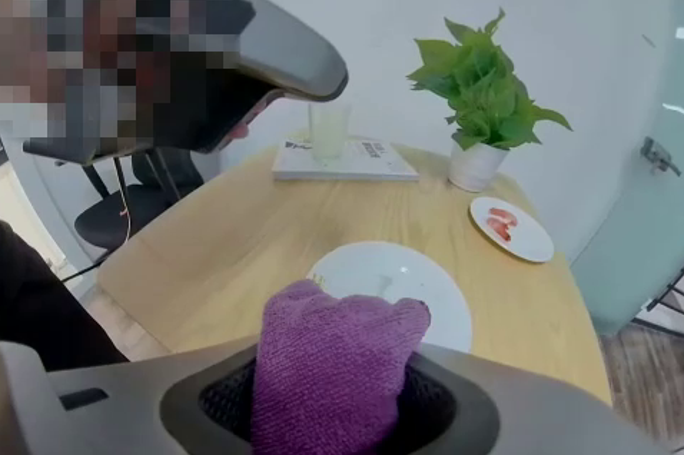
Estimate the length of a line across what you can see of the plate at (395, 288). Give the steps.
Real span: about 15.1 cm
Edge pixels: (332, 252), (471, 321)
Span in pixels = sqrt((471 - 332)^2 + (321 - 252)^2) = 155 px
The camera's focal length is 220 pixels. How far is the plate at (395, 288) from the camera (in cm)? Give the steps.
Depth = focal length * real span / span in pixels = 220 * 15.1 / 155 = 21.4 cm
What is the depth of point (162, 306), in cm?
16.7
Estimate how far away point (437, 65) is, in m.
0.258
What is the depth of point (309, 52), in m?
0.082
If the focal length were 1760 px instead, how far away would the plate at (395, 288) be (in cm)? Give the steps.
Depth = focal length * real span / span in pixels = 1760 * 15.1 / 155 = 171.5 cm
